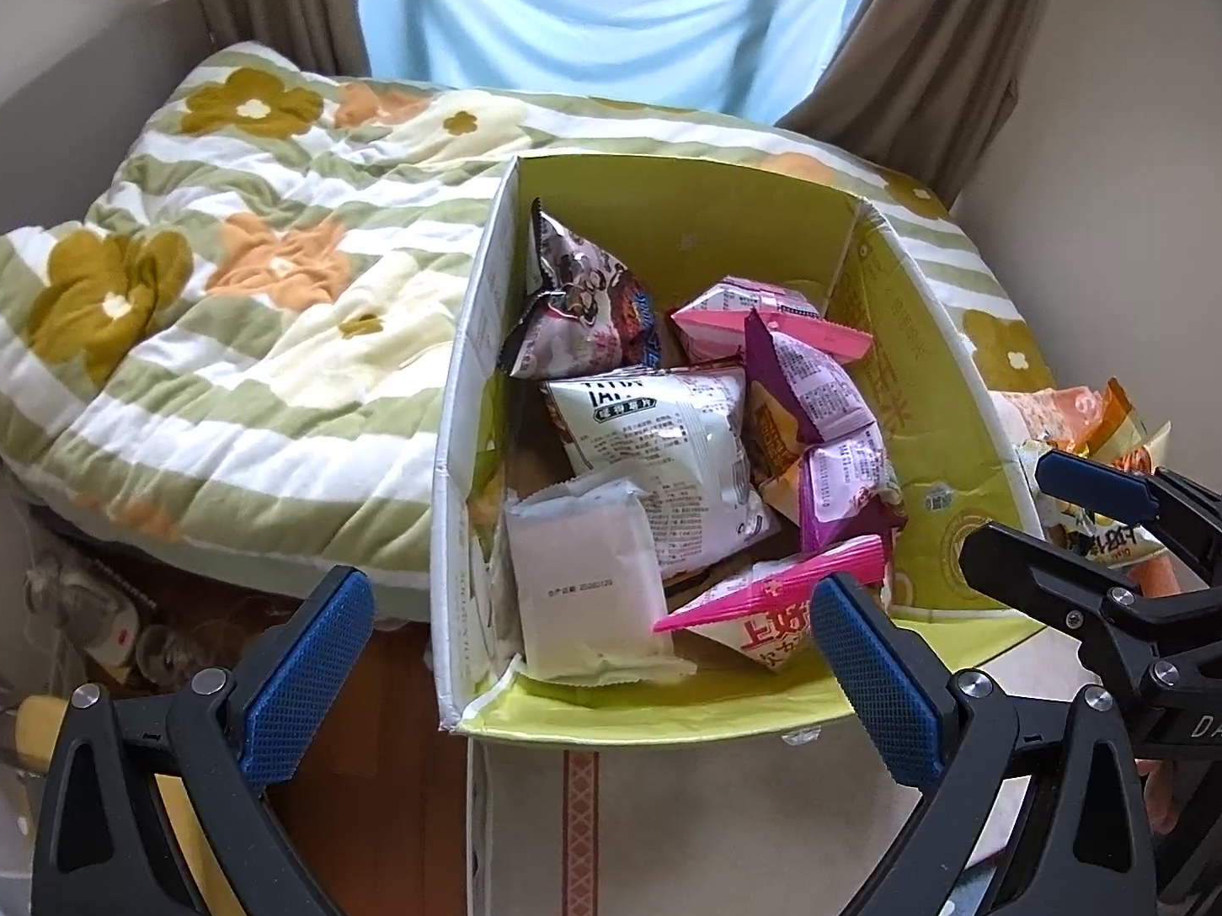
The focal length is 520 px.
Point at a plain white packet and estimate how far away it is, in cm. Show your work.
Position in the image: (585, 583)
Edges: (519, 612), (659, 569)
Size in the image = sqrt((659 - 519)^2 + (612 - 569)^2) = 146 px
Physical size ≈ 6.5 cm
Distance = focal length * physical size / size in the image = 520 * 6.5 / 146 = 23.2 cm
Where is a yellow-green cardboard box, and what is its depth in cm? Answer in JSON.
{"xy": [922, 433], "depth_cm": 26.1}
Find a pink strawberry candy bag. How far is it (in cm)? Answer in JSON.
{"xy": [763, 617], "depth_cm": 20.6}
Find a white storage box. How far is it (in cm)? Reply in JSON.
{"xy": [679, 852], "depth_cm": 19.4}
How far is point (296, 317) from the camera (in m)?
0.589
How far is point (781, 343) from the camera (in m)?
0.265
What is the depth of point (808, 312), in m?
0.298
